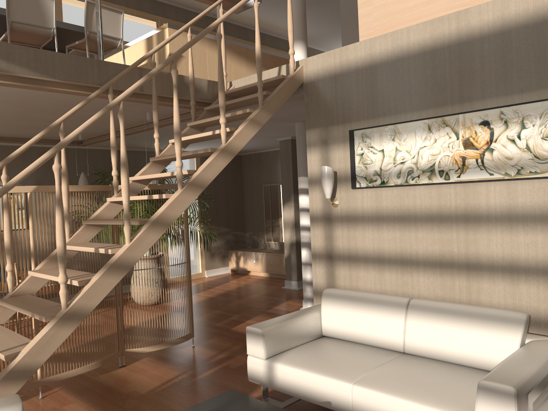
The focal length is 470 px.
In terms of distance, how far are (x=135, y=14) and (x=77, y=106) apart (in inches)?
201

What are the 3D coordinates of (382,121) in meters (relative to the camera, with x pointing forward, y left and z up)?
(3.75, -0.86, 0.67)

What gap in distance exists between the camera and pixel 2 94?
4159 mm

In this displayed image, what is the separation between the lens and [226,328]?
5412mm

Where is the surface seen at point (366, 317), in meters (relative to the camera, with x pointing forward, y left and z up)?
(3.36, -0.66, -0.79)

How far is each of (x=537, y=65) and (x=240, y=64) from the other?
14.1 feet

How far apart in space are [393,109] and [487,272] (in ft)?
4.52

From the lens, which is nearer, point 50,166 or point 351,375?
point 351,375

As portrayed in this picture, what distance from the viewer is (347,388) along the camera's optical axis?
2729 millimetres

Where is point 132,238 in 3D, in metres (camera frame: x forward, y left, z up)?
(3.08, 0.91, -0.21)

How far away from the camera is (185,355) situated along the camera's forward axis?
179 inches

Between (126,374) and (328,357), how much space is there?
77.2 inches

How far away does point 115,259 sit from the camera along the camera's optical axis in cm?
295

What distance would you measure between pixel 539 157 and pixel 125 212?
2.63m

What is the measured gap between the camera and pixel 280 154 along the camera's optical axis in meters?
7.62

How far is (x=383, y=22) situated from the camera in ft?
12.9

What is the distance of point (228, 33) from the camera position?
9658mm

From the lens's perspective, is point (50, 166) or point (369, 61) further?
point (50, 166)

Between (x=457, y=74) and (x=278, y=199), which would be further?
(x=278, y=199)

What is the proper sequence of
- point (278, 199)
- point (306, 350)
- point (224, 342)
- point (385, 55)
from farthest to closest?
point (278, 199) > point (224, 342) > point (385, 55) > point (306, 350)

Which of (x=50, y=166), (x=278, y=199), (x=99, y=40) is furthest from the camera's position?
(x=278, y=199)

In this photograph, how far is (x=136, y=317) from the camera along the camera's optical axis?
241 inches

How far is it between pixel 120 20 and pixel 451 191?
3.78m
